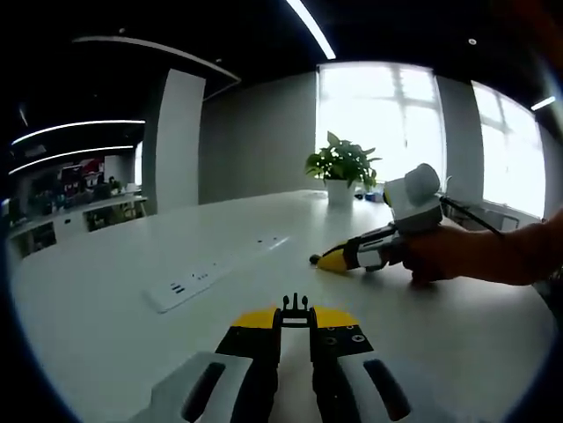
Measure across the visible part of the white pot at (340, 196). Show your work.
Actual size ≈ 12.3 cm
Edge pixels: (328, 193), (354, 193)
Apparent size = 354 - 328 = 26 px
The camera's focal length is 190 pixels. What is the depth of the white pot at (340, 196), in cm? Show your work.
Depth = focal length × actual size / apparent size = 190 × 12.3 / 26 = 89.9 cm
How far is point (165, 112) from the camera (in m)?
1.648
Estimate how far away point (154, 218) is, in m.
0.537
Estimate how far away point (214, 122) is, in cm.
268.4
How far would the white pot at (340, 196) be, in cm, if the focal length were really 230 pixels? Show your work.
Depth = focal length × actual size / apparent size = 230 × 12.3 / 26 = 108.8 cm
